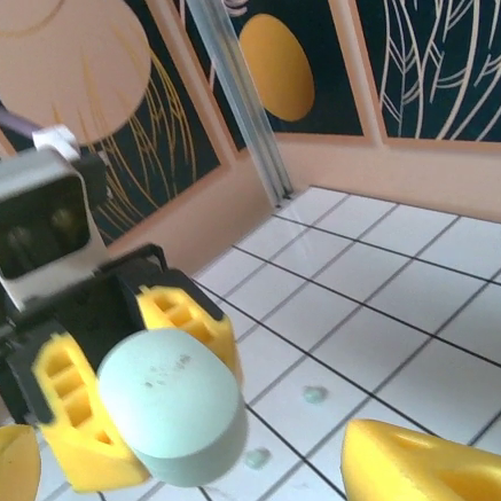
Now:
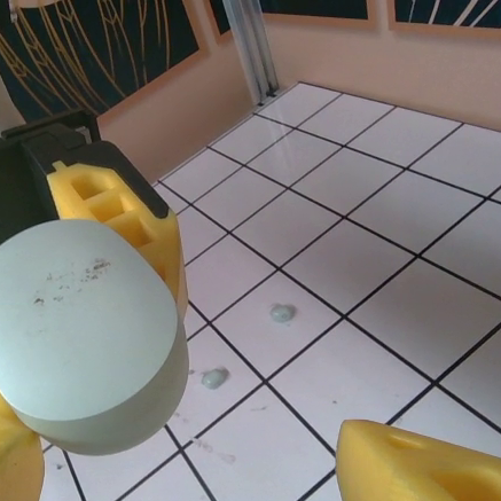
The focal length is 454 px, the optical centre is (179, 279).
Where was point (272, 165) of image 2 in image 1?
[293, 260]
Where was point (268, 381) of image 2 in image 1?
[307, 458]
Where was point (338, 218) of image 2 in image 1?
[357, 305]
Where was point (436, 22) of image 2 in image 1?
[421, 137]
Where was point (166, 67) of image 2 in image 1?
[193, 181]
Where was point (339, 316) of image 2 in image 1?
[367, 395]
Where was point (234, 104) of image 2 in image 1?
[254, 208]
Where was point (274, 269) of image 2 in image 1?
[303, 355]
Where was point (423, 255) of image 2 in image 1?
[438, 335]
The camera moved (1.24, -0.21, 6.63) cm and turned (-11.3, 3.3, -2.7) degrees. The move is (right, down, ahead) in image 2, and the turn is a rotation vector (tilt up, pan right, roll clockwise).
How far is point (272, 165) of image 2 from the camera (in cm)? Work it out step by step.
In image 1: (293, 260)
Lens distortion: small
Corrected for the turn = (293, 260) rotated by (11.3, -3.3, 2.7) degrees = (271, 174)
Parallax in y = 174 - 165 = 9 px, too small to triangulate
Depth by eye ~ 64.4 cm
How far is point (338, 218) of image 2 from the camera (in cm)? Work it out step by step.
In image 1: (357, 305)
Lens distortion: small
Corrected for the turn = (357, 305) rotated by (11.3, -3.3, 2.7) degrees = (329, 223)
Parallax in x = 329 - 338 = -9 px, too small to triangulate
Depth by eye ~ 52.7 cm
